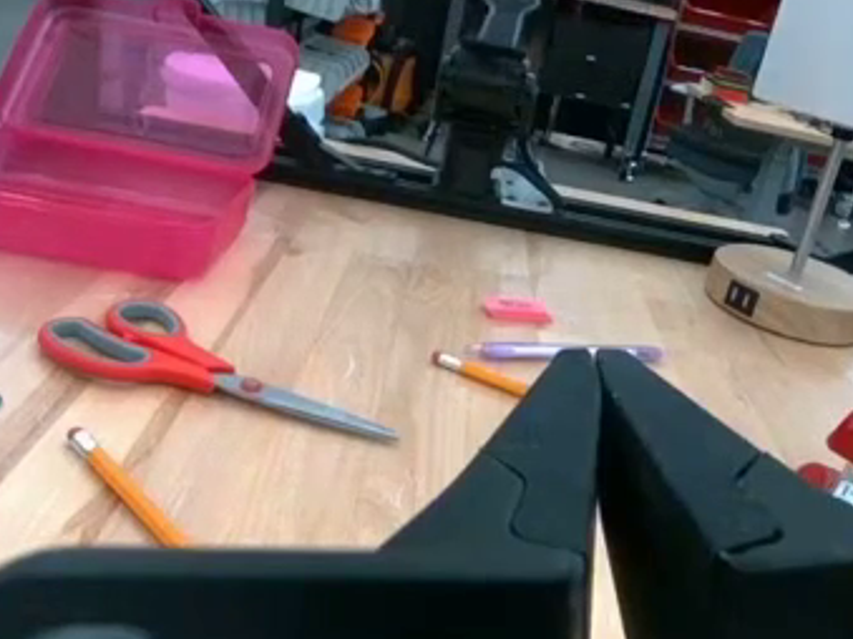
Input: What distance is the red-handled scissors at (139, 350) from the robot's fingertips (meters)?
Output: 0.368
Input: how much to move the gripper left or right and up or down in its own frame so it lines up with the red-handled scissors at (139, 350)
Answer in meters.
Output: 0.200 left, 0.143 down
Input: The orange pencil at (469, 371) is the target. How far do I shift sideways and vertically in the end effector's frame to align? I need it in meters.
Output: 0.034 left, 0.186 down
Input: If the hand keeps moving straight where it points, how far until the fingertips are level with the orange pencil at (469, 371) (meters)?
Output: 0.328
